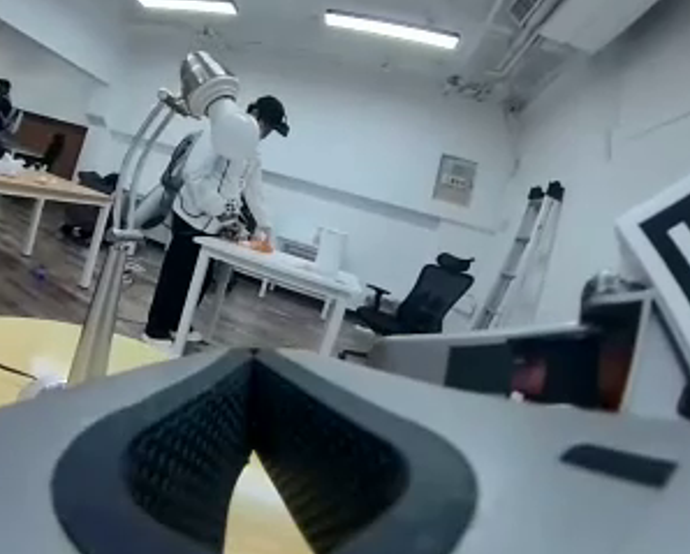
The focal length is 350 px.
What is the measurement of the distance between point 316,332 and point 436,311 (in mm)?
1161

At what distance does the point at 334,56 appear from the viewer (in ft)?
13.177

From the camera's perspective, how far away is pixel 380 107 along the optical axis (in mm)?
4099

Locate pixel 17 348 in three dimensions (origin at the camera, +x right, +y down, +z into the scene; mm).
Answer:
(-482, 148, 404)

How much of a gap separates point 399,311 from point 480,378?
9.929 feet

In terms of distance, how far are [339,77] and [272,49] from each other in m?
1.040

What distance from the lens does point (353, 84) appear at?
4.054 metres

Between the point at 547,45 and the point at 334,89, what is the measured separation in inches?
98.42

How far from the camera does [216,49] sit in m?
3.932

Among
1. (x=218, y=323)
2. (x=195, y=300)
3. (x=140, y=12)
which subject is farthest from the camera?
(x=140, y=12)

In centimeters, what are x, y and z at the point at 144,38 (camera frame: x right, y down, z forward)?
(-291.2, -351.8, 380.8)

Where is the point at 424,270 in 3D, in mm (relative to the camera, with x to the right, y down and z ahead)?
(712, -51, 3257)

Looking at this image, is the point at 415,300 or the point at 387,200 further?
the point at 387,200

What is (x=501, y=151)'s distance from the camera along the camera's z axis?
4.189m

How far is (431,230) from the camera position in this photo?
4.328m

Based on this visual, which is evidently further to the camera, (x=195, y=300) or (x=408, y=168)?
(x=408, y=168)

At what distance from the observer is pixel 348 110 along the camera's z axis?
4.095 m

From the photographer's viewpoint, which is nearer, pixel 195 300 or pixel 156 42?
pixel 195 300

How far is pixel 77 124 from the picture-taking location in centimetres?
380.1

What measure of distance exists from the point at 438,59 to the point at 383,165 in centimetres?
145.7

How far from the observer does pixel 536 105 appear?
3741mm

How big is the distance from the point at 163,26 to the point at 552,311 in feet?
19.022

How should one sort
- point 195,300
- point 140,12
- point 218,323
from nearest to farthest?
point 195,300
point 218,323
point 140,12
